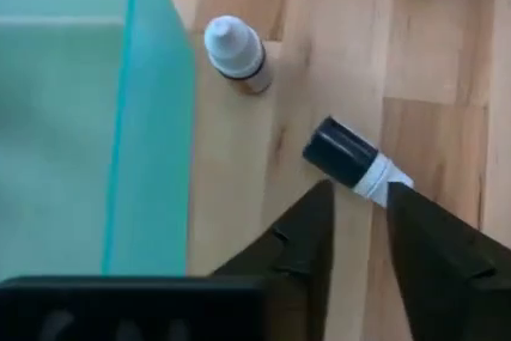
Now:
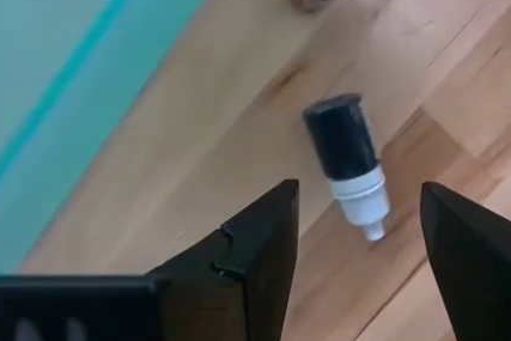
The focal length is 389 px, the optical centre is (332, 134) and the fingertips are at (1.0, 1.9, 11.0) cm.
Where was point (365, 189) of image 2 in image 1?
[379, 175]
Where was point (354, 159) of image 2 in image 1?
[354, 166]
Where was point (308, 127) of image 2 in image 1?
[309, 160]
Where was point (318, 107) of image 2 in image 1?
[308, 143]
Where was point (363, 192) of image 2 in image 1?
[379, 178]
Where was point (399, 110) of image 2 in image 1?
[370, 109]
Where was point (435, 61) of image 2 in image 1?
[371, 60]
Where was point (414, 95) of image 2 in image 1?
[373, 92]
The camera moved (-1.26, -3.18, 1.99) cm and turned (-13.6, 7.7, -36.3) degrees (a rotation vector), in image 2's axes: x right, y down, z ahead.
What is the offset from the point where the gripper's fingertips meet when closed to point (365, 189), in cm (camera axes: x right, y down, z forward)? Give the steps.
In image 1: (379, 175)
Lens distortion: small
Without the rotation = (379, 175) rotated by (13.6, -7.7, 36.3) degrees = (325, 92)
Parallax in y = 92 − 189 = -97 px
Pixels from centre = 92 − 134 = -42 px
Depth = (focal length × move down − pixels from centre × move ahead) / parallax = (389 × (-3.18) − (-42) × 1.99) / (-97) = (-1237.02 − (-83.58)) / (-97) = -1153.44 / (-97) = 11.9 cm
Right of the camera = (x − centre x) × depth / focal length = (365 − 332) × 11.9 / 389 = 1.0 cm
Down from the camera = (y − centre y) × depth / focal length = (189 − 134) × 11.9 / 389 = 1.7 cm
Offset = (right, down, depth) − fingertips = (1.0, 1.7, 11.9) − (1.0, 1.9, 11.0) = (0.0, -0.2, 0.9) cm
Would closing now pinch that exact spot? maybe
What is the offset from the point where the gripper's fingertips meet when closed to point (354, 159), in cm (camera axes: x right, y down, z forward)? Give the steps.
In image 1: (354, 166)
Lens distortion: small
Without the rotation = (354, 166) rotated by (13.6, -7.7, 36.3) degrees = (310, 70)
Parallax in y = 70 − 159 = -89 px
Pixels from centre = 70 − 134 = -64 px
Depth = (focal length × move down − pixels from centre × move ahead) / parallax = (389 × (-3.18) − (-64) × 1.99) / (-89) = (-1237.02 − (-127.36)) / (-89) = -1109.66 / (-89) = 12.5 cm
Right of the camera = (x − centre x) × depth / focal length = (354 − 332) × 12.5 / 389 = 0.7 cm
Down from the camera = (y − centre y) × depth / focal length = (159 − 134) × 12.5 / 389 = 0.8 cm
Offset = (right, down, depth) − fingertips = (0.7, 0.8, 12.5) − (1.0, 1.9, 11.0) = (-0.3, -1.1, 1.5) cm
Would closing now pinch that exact spot? no
